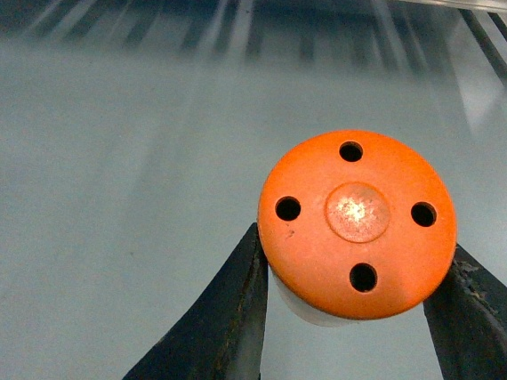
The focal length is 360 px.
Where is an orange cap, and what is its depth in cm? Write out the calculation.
Position in the image: (356, 220)
Edge pixels: (258, 224), (454, 224)
Size in pixels = 454 - 258 = 196 px
True size ≈ 4.2 cm
Distance from the camera = focal length · true size / size in pixels = 360 · 4.2 / 196 = 7.7 cm
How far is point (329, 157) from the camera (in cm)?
8.1
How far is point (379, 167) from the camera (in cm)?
8.0
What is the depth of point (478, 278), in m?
0.072
